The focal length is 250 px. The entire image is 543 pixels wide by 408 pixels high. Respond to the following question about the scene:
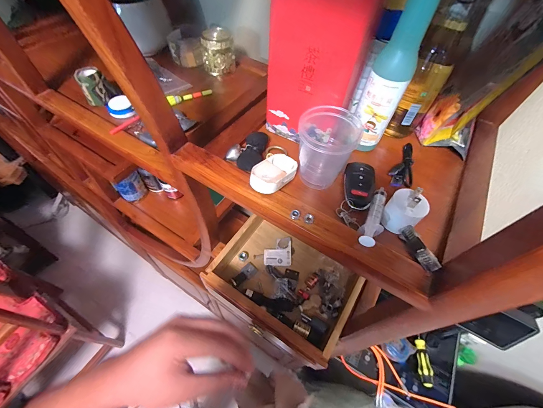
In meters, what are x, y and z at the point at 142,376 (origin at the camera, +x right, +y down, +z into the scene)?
(-0.121, 0.162, 0.237)

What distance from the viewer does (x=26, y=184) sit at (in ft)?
5.09

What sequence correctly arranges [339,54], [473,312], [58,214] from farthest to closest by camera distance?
[58,214] > [339,54] > [473,312]

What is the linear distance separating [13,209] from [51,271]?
47.1 cm

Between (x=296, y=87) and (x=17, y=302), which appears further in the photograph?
(x=17, y=302)

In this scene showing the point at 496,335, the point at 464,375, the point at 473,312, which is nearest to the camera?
the point at 473,312

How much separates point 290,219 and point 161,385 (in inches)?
7.89

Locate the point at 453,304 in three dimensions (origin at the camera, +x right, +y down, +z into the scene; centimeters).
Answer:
(14.7, 8.1, 20.4)

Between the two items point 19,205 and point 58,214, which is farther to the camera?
point 58,214

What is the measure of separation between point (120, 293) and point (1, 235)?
0.68 meters

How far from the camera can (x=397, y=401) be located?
27.19 inches

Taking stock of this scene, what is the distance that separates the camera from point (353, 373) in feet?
2.32

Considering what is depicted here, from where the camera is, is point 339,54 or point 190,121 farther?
point 190,121

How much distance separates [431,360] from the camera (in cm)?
73.5

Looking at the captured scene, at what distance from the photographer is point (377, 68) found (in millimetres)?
260

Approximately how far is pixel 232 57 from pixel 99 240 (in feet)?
5.13

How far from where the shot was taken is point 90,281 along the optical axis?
152.0 centimetres

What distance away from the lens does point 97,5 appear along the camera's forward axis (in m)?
0.22

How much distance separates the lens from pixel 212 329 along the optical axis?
25.5 cm

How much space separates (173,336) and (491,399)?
1.24 meters

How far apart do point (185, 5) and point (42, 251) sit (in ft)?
5.61

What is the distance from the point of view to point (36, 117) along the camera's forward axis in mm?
690

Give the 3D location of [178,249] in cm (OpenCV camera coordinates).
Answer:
(-26.0, 12.9, 71.2)
